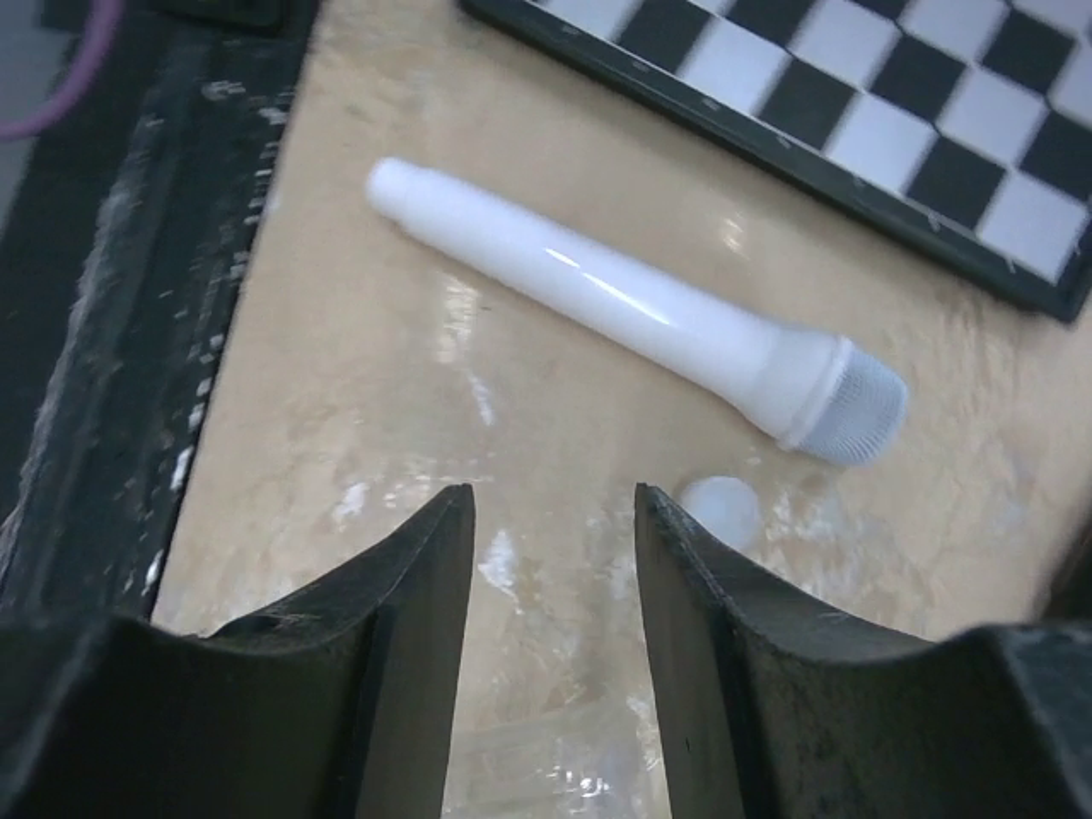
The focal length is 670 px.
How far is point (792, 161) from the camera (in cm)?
28.2
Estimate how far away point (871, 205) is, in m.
0.278
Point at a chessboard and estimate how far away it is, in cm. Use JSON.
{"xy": [934, 118], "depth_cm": 28.3}
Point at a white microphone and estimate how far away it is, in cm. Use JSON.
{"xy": [816, 393], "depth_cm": 24.1}
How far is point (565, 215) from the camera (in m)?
0.302
